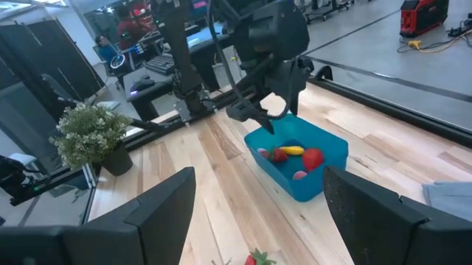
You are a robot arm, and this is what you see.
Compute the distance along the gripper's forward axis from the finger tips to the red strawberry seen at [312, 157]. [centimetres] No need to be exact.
32 centimetres more.
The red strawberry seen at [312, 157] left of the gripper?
no
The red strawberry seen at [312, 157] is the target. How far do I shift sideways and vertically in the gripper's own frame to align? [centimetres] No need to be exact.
Shift 13 centimetres to the right and 15 centimetres down.
